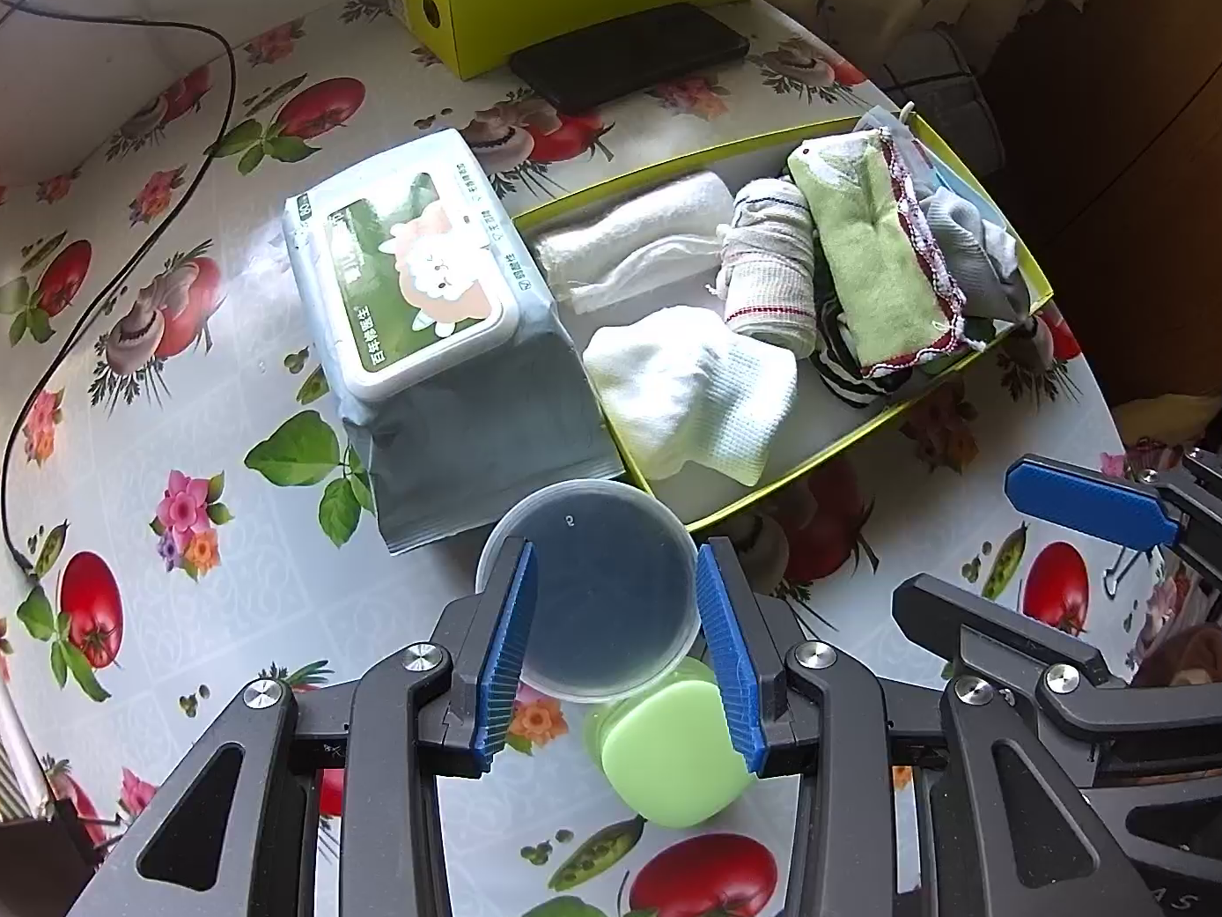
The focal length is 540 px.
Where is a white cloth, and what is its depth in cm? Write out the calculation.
Location: (686, 387)
Edge pixels: (682, 466), (693, 307)
Size in the image = √((693 - 682)² + (466 - 307)²) = 159 px
Actual size ≈ 6.4 cm
Depth = focal length × actual size / size in the image = 540 × 6.4 / 159 = 21.7 cm
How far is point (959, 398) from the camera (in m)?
0.25
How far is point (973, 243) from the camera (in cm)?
20.6
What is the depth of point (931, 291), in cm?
19.5
